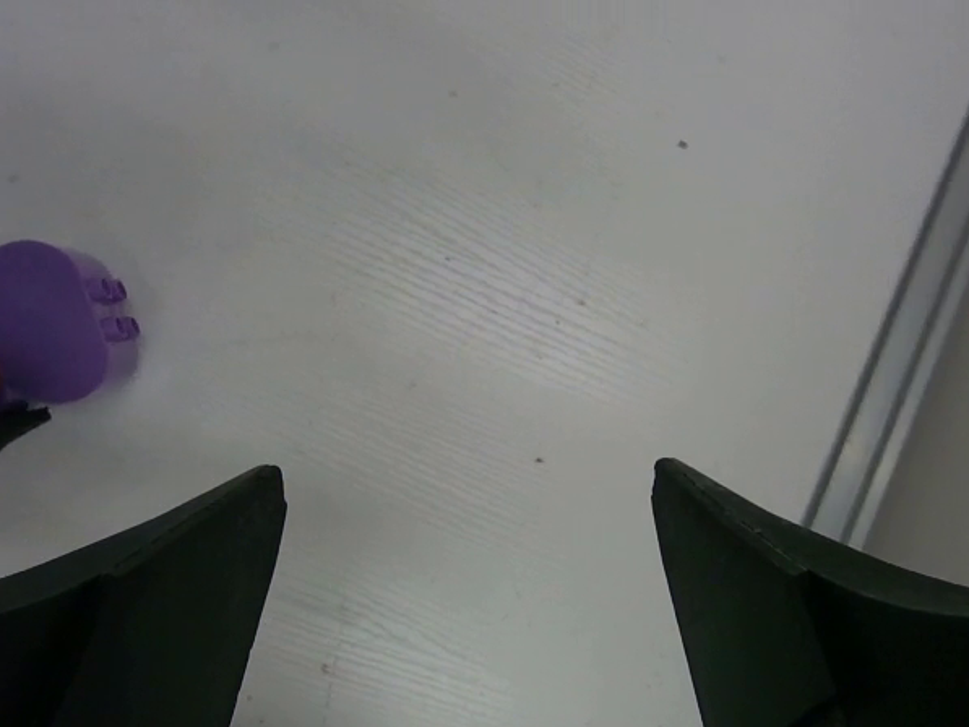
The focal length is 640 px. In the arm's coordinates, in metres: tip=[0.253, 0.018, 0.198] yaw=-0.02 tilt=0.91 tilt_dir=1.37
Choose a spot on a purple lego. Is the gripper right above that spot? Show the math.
Purple lego: at (59, 328)
Where the gripper would land: (399, 439)
Error right in the picture ≈ -0.132 m
Error up in the picture ≈ 0.047 m
Picture right, in the arm's axes = (cos(yaw), sin(yaw)) = (cos(-0.02), sin(-0.02)) = (1.000, -0.020)
Picture up, in the arm's axes = (-sin(yaw), cos(yaw)) = (0.020, 1.000)
Move = error right × picture right + error up × picture up = -0.132 × (1.000, -0.020) + 0.047 × (0.020, 1.000) = (-0.131, 0.050) m
New position = tip + move = (0.253, 0.018) + (-0.131, 0.050) = (0.122, 0.068) m
Length of the move = √((-0.131)² + 0.050²) = 0.140 m
Lined up (within 0.02 m)? 0.140 ≥ 0.02, so no
